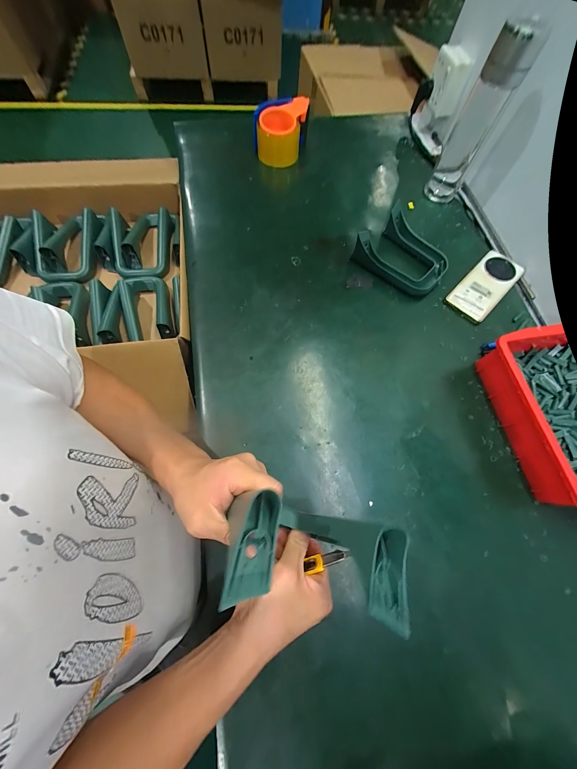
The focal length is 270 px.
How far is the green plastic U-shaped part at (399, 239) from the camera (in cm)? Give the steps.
Endpoints: (364, 231), (422, 297)
Real size ~ 16.5 cm
Size in the image = sqrt((422 - 364)**2 + (297 - 231)**2) = 88 px
Depth = focal length * real size / size in the image = 270 * 16.5 / 88 = 50.6 cm
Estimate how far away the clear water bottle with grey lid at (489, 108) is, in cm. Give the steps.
Endpoints: (533, 18), (437, 202)
Real size ~ 39.5 cm
Size in the image = sqrt((533 - 437)**2 + (202 - 18)**2) = 208 px
Depth = focal length * real size / size in the image = 270 * 39.5 / 208 = 51.3 cm
